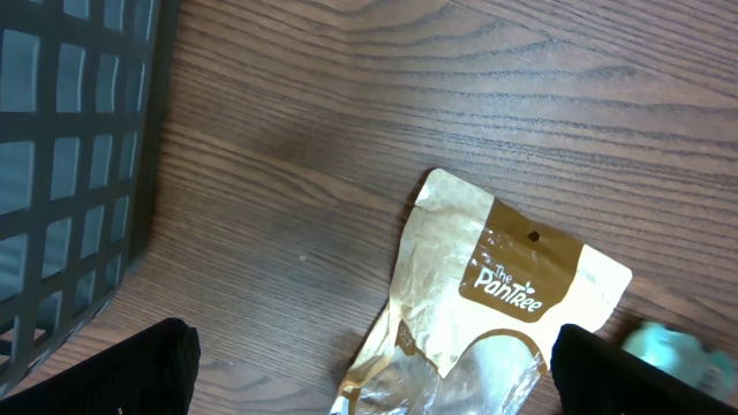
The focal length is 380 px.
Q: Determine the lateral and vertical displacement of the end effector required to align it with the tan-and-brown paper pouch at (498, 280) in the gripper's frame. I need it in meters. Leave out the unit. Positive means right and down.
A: (0.078, 0.067)
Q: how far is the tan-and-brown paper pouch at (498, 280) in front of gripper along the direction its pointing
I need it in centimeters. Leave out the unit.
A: 11.3
